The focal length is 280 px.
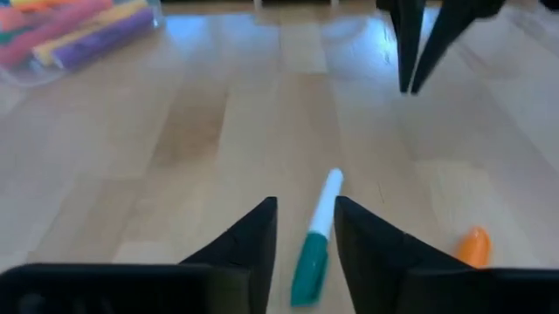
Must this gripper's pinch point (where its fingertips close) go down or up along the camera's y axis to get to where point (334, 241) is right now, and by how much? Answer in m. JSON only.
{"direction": "down", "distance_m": 0.028}

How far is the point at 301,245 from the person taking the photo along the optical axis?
16.2 centimetres

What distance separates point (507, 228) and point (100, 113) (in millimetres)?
314

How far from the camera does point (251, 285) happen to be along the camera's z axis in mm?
56

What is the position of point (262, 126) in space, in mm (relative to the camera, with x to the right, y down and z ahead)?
(-16, -27, 230)

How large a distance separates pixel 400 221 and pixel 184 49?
0.28 meters

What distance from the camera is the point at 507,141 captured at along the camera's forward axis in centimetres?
21.3

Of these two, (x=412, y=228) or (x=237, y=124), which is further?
(x=237, y=124)

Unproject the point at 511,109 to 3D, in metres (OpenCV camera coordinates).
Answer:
(0.195, -0.043, 0.237)

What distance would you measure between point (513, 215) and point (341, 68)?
189 millimetres

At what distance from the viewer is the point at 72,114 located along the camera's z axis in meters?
0.25

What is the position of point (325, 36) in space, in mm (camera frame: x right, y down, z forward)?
(51, -146, 332)

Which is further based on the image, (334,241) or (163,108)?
(163,108)

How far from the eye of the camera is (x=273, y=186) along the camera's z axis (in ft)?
0.62

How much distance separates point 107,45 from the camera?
12.27 inches

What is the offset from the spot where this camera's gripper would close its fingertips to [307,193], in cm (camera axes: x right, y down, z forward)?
(0.6, 0.3, 7.6)

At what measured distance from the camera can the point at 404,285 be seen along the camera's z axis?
5.7cm

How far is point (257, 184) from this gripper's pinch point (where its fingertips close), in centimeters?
8.6

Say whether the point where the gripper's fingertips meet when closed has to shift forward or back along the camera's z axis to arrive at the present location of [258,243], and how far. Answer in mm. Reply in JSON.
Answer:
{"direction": "back", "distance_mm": 42}

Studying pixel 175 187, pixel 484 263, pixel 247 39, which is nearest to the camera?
pixel 484 263

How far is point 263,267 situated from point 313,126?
0.565 feet

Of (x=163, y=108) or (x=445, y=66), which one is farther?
(x=445, y=66)

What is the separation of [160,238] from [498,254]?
193 mm

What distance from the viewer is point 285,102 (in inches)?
9.83

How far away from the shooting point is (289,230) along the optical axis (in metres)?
0.17

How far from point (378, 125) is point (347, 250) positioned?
159 mm

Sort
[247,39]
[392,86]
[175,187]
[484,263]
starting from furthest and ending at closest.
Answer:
[247,39]
[392,86]
[175,187]
[484,263]
